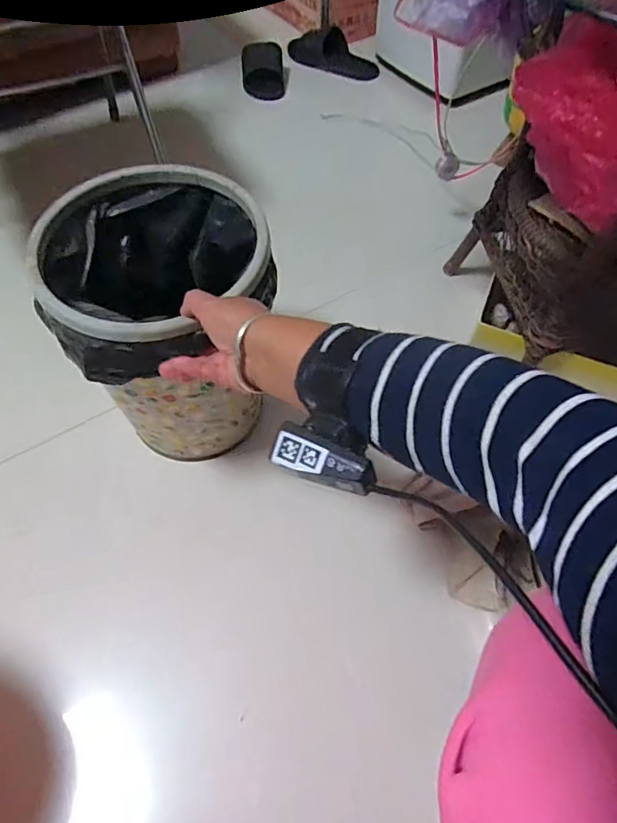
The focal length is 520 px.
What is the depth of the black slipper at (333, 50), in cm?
133.8
